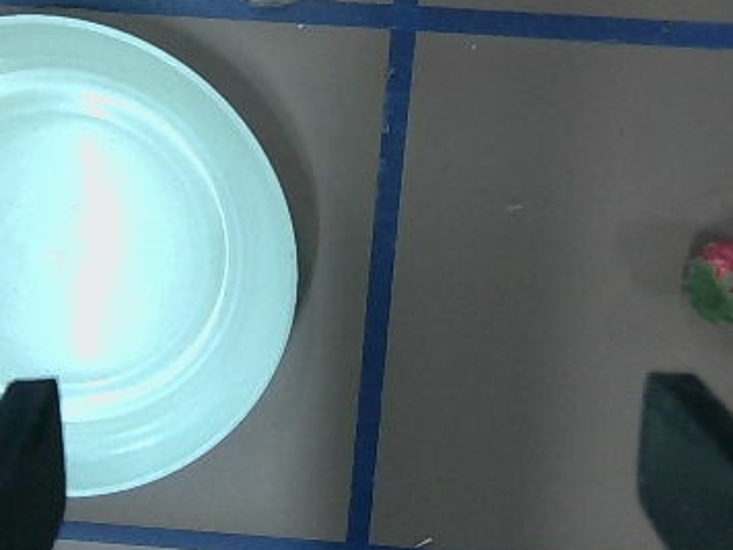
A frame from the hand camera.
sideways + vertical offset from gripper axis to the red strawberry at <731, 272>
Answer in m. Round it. 0.16 metres right, 0.04 metres down
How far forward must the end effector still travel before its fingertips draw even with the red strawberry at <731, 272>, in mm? around 204 millimetres
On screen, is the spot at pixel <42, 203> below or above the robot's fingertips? above
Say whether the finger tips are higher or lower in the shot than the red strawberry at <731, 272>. lower
